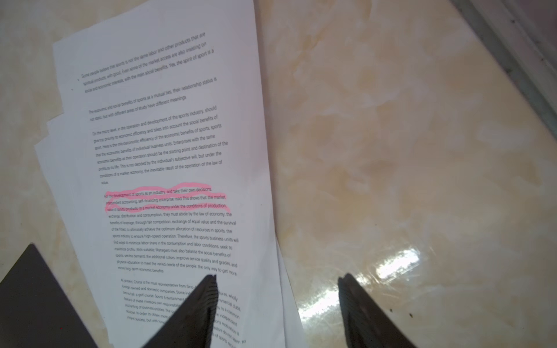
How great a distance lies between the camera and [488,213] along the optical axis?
11.5 centimetres

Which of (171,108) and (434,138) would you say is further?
(171,108)

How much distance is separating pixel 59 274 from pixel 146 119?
22.1cm

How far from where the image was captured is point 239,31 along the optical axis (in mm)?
137

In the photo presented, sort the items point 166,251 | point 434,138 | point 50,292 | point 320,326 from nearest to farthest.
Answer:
point 434,138
point 320,326
point 166,251
point 50,292

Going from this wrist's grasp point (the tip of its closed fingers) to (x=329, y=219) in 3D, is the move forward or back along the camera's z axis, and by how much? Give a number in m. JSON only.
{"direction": "forward", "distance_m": 0.045}

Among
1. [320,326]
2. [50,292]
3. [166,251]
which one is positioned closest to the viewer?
[320,326]

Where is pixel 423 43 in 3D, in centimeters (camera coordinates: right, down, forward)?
(8.5, -7.0, 11.3)

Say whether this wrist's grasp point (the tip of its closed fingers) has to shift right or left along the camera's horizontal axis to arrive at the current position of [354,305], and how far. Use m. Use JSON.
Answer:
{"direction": "right", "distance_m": 0.031}

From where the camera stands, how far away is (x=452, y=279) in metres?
0.124

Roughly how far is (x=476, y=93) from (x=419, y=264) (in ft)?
0.331

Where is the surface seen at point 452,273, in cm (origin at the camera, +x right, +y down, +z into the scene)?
(11.2, 5.9, 12.3)

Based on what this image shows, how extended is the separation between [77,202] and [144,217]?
9.0cm

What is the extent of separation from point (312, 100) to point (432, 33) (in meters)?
0.074

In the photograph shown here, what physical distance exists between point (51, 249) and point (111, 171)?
5.60 inches

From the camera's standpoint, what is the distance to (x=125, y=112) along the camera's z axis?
175 mm

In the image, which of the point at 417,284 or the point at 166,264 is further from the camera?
the point at 166,264

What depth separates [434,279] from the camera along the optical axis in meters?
0.126

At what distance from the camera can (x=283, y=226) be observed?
14.7 cm

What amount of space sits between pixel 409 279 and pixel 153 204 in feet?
0.694

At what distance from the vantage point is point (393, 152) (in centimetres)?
12.3

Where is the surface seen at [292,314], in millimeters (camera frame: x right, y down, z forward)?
(13, 105, 155)

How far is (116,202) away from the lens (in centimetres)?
19.1

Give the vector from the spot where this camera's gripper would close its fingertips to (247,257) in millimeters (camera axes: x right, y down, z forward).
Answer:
(-22, 13, 63)

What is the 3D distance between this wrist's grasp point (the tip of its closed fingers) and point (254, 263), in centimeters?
6.6

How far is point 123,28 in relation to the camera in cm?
16.4
